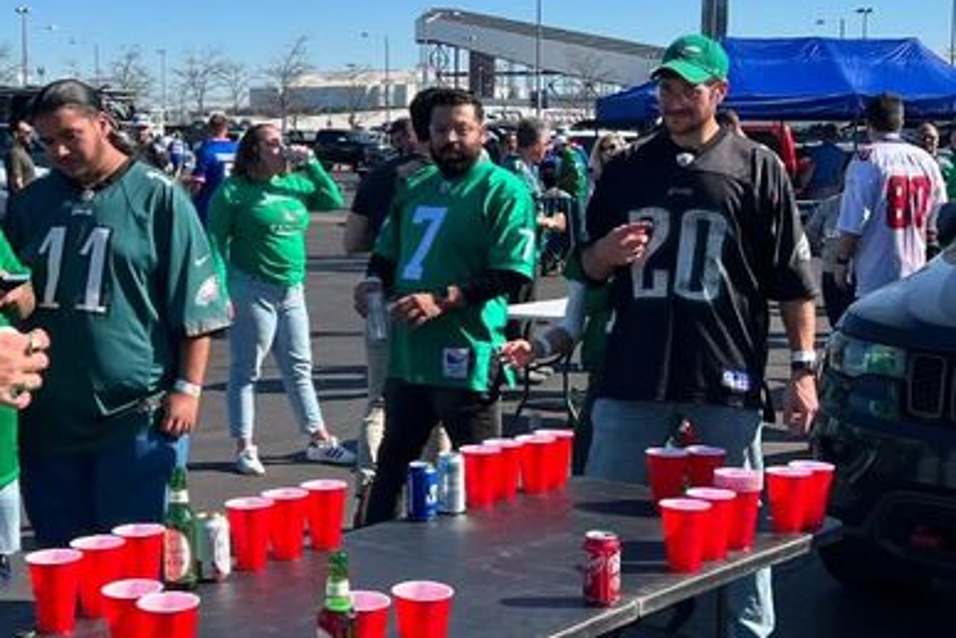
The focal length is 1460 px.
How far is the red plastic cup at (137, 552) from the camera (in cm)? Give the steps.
Endpoints: (140, 523), (140, 578)
True size ≈ 11.7 cm
Size in pixels = 578 - 523 = 55 px
Depth = focal length × true size / size in pixels = 1460 × 11.7 / 55 = 310.6 cm
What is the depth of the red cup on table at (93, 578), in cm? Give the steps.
Endpoints: (88, 536), (101, 618)
True size ≈ 17.2 cm
Size in pixels = √((101 - 88)² + (618 - 536)²) = 83 px
Depth = focal length × true size / size in pixels = 1460 × 17.2 / 83 = 302.6 cm
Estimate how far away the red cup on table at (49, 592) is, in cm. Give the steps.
Endpoints: (52, 548), (59, 636)
True size ≈ 17.6 cm
Size in pixels = √((59 - 52)² + (636 - 548)²) = 88 px
Depth = focal length × true size / size in pixels = 1460 × 17.6 / 88 = 292.0 cm
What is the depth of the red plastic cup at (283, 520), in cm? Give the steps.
Endpoints: (284, 487), (293, 560)
True size ≈ 17.4 cm
Size in pixels = √((293 - 284)² + (560 - 487)²) = 74 px
Depth = focal length × true size / size in pixels = 1460 × 17.4 / 74 = 343.3 cm
